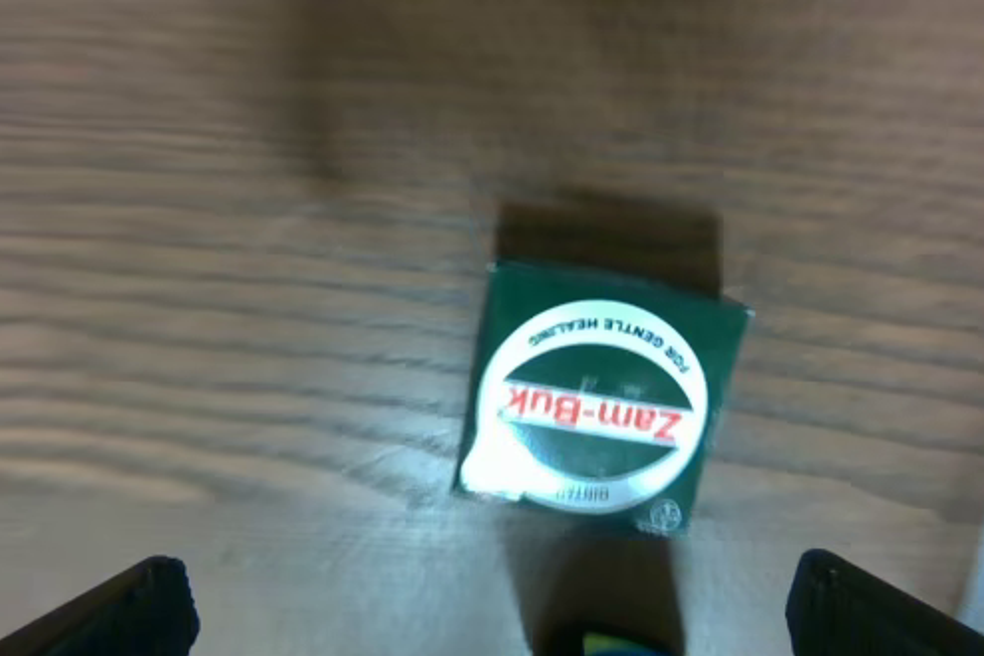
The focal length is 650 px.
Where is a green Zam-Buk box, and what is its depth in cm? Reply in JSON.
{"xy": [609, 348], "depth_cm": 15.5}
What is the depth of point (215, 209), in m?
0.18
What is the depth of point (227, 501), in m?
0.20
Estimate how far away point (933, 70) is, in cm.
15.9
